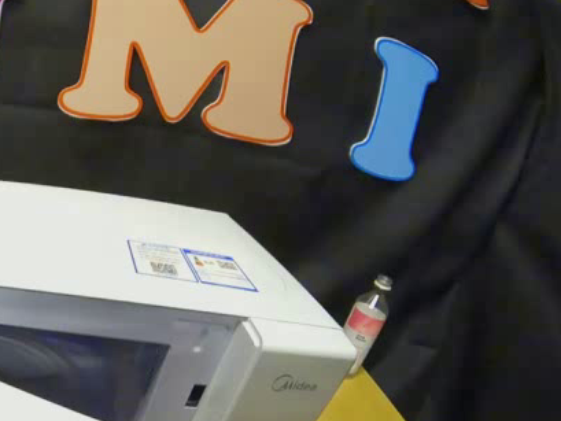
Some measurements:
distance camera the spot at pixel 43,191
37.8 cm.
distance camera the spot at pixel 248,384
23.4 cm.
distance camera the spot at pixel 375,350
91.7 cm.
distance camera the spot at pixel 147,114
61.4 cm.
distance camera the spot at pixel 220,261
32.4 cm.
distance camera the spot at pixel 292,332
24.9 cm.
